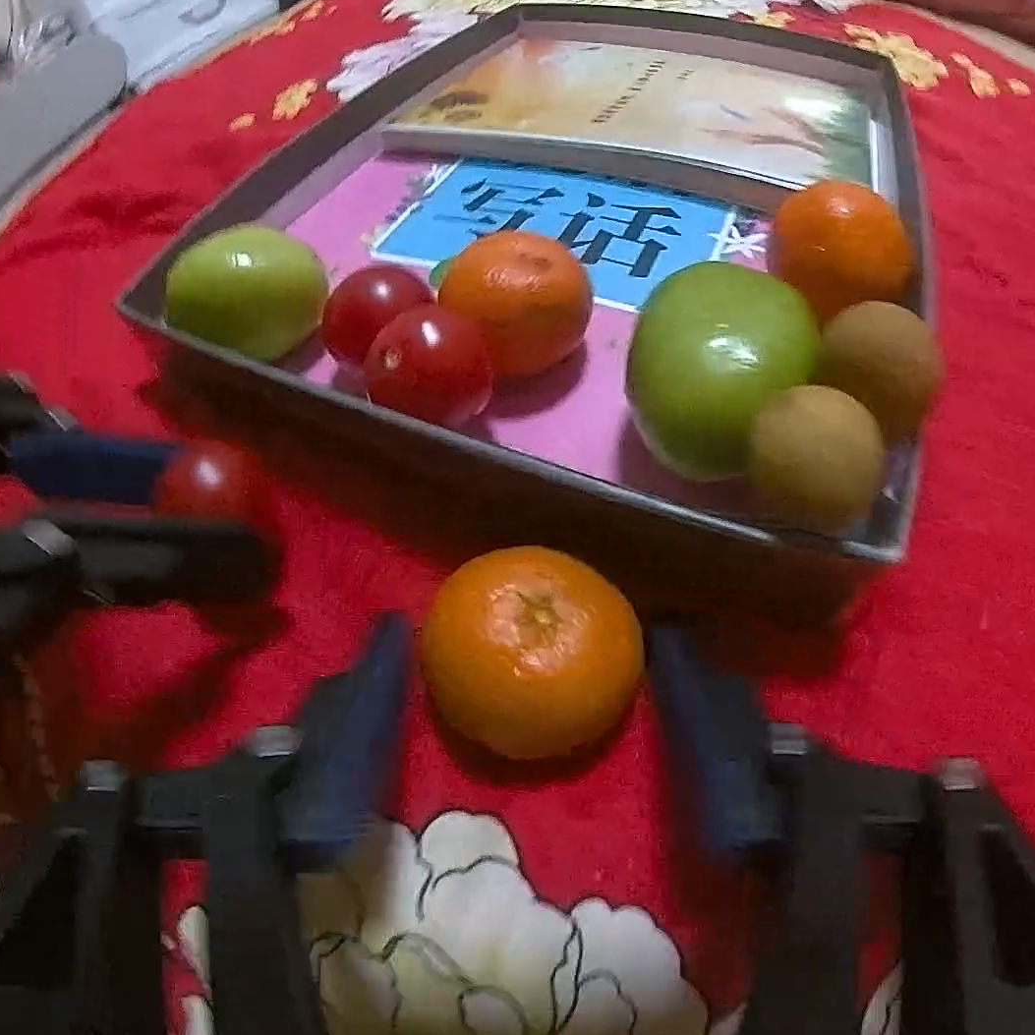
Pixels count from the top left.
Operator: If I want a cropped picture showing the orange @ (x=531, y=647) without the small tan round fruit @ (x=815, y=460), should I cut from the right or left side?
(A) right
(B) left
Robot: A
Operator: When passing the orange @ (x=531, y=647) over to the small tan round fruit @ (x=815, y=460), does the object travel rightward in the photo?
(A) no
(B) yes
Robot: B
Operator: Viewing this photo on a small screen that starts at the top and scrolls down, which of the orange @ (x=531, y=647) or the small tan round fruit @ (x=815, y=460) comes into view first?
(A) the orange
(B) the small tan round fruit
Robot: B
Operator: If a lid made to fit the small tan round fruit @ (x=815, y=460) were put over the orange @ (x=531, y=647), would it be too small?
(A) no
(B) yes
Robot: B
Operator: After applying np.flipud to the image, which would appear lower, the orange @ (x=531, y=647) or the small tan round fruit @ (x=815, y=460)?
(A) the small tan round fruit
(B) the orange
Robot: A
